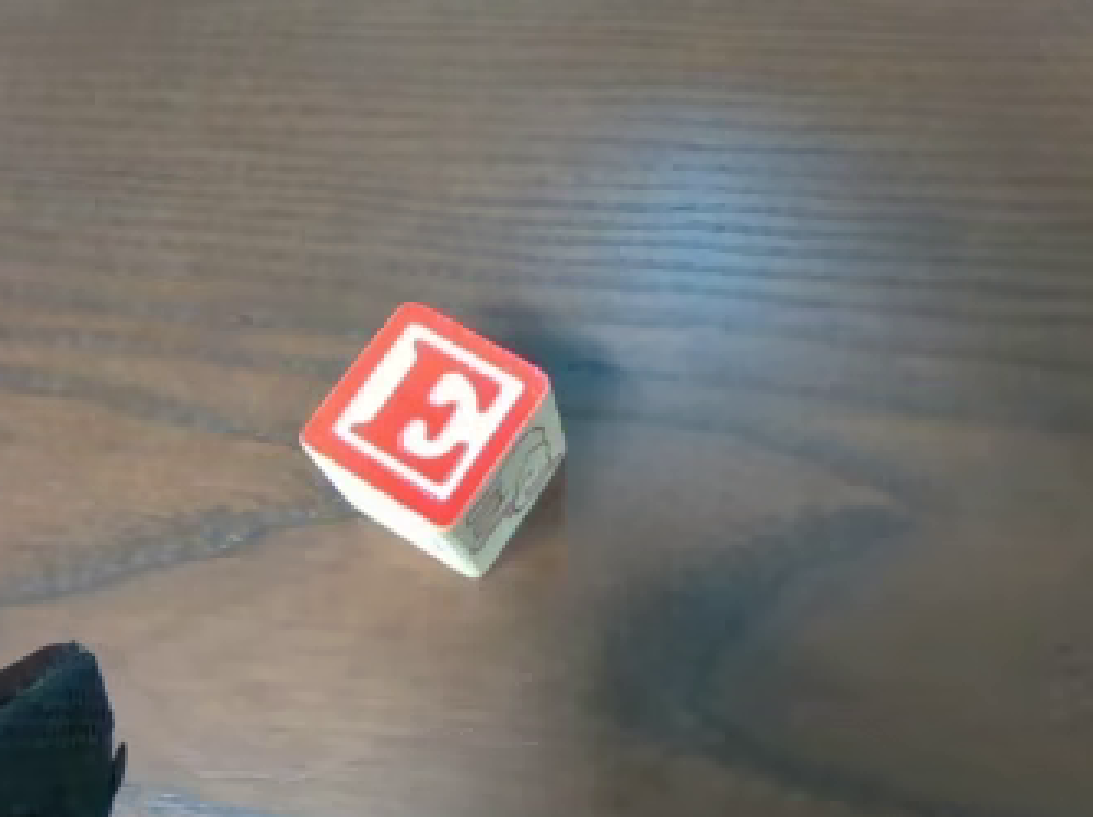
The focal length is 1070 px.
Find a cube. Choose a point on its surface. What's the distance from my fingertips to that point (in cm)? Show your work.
Where the fingertips would meet: pixel (608, 727), depth ~ 9.5 cm
Cube: pixel (434, 428), depth ~ 16.7 cm
Ahead = object depth - fingertip depth = 16.7 - 9.5 = 7.2 cm
Right of the fingertips ~ -2.7 cm
Down from the fingertips ~ -2.0 cm
Straight-line distance = sqrt(ahead**2 + right**2 + down**2) = sqrt(7.2**2 + (-2.7)**2 + (-2.0)**2) = 7.9 cm
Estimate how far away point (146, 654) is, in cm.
18.3
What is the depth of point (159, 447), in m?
0.201
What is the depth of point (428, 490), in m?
0.163
